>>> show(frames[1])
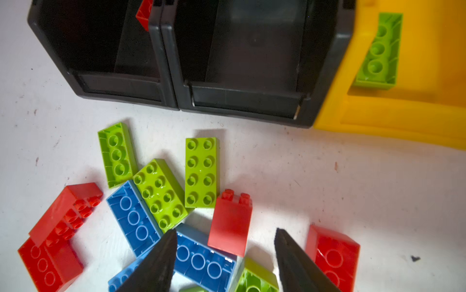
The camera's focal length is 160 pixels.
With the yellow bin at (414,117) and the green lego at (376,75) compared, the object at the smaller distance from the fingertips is the yellow bin.
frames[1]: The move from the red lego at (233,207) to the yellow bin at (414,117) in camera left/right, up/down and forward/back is 12.6 cm to the right, 6.8 cm up and 2.4 cm back.
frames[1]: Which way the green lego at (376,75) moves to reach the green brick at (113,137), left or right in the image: left.
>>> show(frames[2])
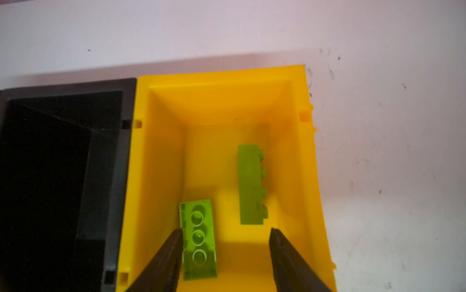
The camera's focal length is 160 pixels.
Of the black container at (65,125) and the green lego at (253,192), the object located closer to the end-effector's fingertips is the green lego.
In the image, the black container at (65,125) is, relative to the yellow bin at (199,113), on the left.
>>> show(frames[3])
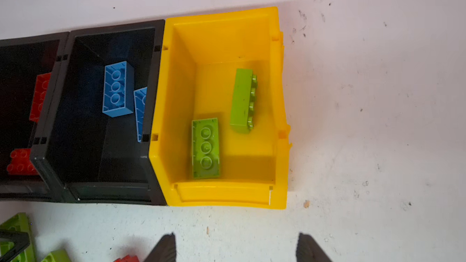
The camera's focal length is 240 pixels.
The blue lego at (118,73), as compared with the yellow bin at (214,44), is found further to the left in the image.
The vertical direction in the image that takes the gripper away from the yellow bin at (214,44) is down.
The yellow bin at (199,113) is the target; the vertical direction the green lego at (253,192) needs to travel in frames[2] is up.
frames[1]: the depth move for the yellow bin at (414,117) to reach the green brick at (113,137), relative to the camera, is farther
